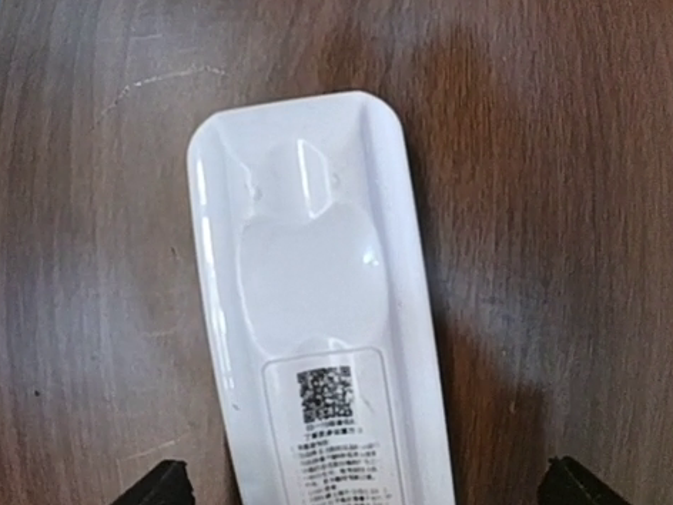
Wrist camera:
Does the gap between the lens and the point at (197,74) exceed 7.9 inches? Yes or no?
No.

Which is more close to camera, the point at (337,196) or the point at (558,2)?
The point at (337,196) is closer to the camera.

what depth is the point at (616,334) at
4.5 inches.

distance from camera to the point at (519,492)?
I'd estimate 4.5 inches.

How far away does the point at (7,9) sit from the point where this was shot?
It's roughly 4.7 inches from the lens.

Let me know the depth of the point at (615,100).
I'd say 4.6 inches.

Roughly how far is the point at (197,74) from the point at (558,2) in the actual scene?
Somewhere around 4.1 inches.

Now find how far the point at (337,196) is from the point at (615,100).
The distance is about 3.5 inches.

